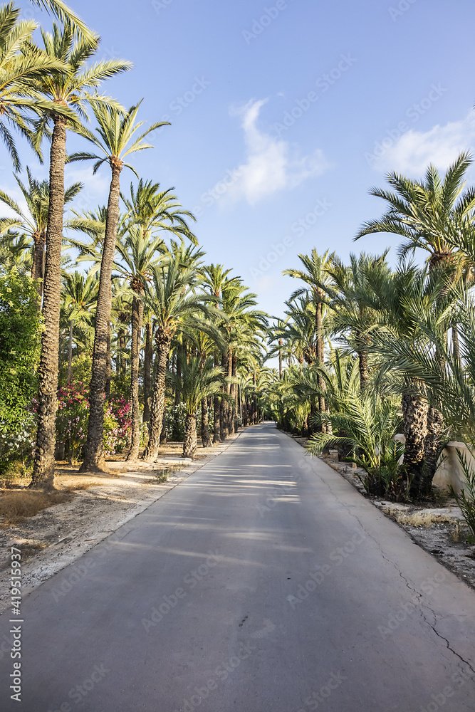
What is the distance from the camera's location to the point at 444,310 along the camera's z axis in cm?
779

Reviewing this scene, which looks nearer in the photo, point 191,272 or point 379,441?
point 379,441

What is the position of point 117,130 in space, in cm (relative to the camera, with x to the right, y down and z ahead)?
(-412, -772, 1366)

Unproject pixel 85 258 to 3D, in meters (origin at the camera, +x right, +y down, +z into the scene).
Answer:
(-6.06, -3.89, 15.85)

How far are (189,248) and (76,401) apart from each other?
40.6 feet

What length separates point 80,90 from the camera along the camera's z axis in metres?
10.9

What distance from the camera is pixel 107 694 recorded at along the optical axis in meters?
2.75

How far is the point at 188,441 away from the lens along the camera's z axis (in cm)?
1770

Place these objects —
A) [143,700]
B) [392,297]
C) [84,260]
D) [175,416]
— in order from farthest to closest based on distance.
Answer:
[175,416], [84,260], [392,297], [143,700]

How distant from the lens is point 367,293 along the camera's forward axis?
32.5 ft

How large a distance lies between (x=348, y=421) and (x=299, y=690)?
8.89 meters

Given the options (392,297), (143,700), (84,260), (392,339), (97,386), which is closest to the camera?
(143,700)

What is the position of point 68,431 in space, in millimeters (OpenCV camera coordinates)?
(-5913, 2646, 13914)

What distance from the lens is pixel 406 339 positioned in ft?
27.6

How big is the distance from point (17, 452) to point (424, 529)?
10.5 m

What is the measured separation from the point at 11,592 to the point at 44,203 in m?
16.7

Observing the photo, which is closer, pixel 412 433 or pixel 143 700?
pixel 143 700

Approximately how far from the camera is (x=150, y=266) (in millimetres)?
16406

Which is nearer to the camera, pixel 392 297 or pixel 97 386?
pixel 392 297

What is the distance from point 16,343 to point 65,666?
7.44 m

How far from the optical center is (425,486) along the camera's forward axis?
9188 millimetres

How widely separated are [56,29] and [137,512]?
12.6m

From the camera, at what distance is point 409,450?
964cm
